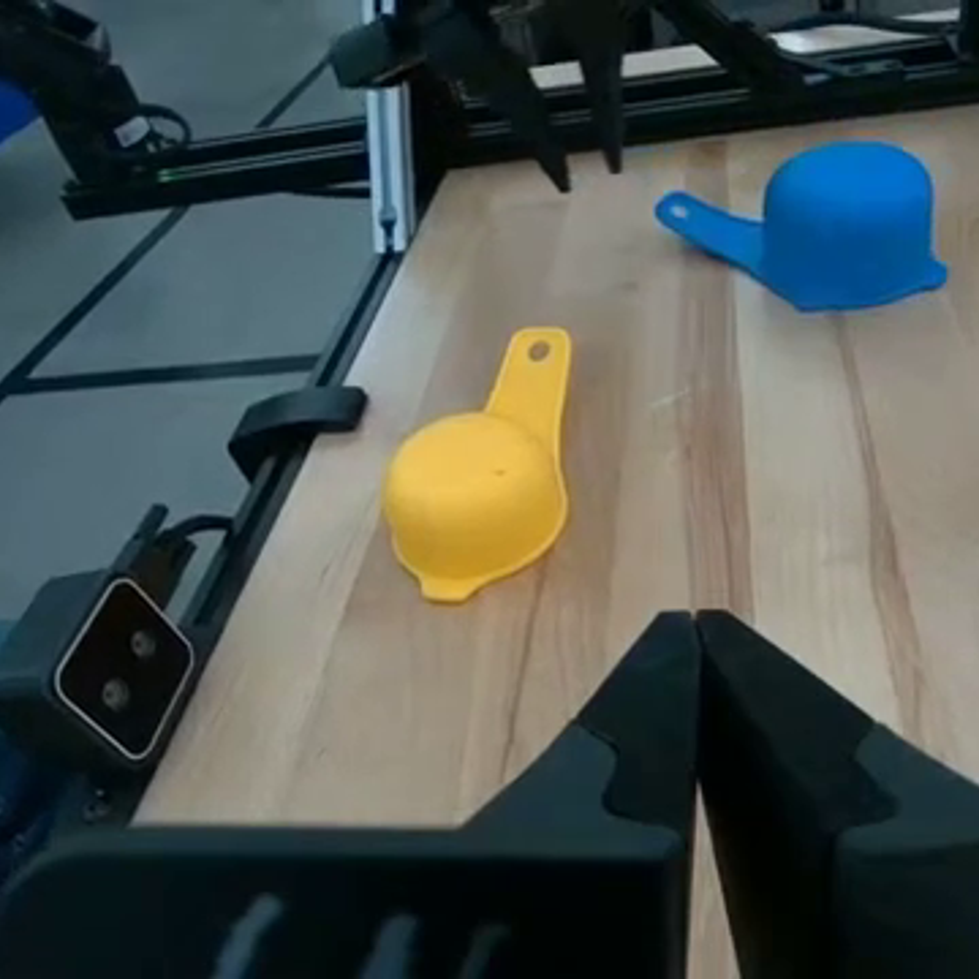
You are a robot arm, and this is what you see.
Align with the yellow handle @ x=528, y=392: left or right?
left
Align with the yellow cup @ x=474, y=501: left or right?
left
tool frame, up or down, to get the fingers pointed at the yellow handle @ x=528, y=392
down
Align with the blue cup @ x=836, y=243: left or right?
right
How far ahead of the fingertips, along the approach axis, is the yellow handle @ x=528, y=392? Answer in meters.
approximately 0.256 m
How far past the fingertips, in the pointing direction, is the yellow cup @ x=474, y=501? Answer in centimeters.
approximately 17.3 cm
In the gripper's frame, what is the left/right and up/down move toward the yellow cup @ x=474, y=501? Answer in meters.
left by 0.052 m and down by 0.048 m
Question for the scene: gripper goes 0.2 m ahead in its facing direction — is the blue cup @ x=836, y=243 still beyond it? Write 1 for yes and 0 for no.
1
